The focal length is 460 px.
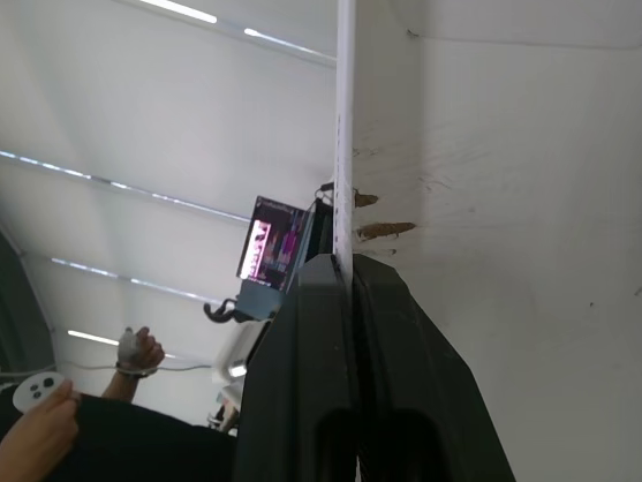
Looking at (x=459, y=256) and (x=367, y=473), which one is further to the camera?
(x=459, y=256)

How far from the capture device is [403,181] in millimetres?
114

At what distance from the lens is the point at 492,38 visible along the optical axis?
122 millimetres

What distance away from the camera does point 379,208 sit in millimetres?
113

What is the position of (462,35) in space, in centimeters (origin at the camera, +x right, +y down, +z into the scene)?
(3.7, -5.4, 12.0)

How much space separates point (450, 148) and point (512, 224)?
0.027 metres

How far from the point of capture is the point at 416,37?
11.5 cm

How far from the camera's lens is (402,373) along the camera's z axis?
65 mm

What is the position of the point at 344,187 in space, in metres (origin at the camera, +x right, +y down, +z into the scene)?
(0.005, -0.011, 0.095)

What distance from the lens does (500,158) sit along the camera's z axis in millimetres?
120

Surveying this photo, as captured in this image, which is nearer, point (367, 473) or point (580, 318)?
point (367, 473)

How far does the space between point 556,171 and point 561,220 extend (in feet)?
0.044

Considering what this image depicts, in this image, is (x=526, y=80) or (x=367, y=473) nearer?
(x=367, y=473)

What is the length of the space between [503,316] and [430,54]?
0.070 meters

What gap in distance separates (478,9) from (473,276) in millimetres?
71

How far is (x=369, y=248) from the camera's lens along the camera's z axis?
0.369ft

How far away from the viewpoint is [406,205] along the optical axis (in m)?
0.114

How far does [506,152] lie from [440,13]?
41 mm

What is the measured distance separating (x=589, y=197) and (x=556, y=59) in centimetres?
3.9

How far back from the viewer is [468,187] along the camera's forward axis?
11.8cm

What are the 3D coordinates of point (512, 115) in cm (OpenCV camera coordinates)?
(5.0, -3.3, 12.0)
